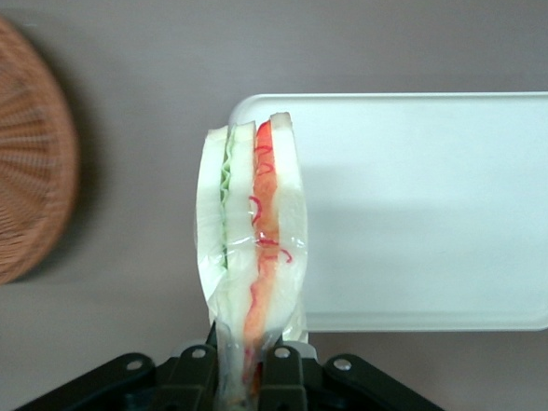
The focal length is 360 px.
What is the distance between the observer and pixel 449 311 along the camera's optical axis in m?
0.413

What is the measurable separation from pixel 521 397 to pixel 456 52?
1.354ft

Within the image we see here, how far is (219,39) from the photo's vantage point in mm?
367

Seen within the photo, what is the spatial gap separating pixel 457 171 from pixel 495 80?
0.098 m

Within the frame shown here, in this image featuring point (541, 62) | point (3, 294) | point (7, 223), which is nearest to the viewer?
point (541, 62)

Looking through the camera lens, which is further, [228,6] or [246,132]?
[228,6]

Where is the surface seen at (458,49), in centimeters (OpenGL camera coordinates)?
(18.7, 15.7, -36.1)

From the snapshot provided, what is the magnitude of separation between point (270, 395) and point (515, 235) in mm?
406

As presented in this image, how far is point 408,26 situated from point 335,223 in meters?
0.213

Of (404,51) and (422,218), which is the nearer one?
(404,51)

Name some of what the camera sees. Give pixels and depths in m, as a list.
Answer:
- sandwich [253,252]: 0.140 m

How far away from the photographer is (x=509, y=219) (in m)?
0.391

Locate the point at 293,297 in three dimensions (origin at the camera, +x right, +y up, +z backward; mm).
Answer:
(7, -34, -134)

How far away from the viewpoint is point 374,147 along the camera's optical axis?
38.2cm

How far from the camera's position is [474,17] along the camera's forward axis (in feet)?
1.165

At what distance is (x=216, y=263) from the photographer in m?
0.139

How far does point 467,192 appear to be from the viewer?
0.387 m

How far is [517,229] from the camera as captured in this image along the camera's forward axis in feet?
1.288
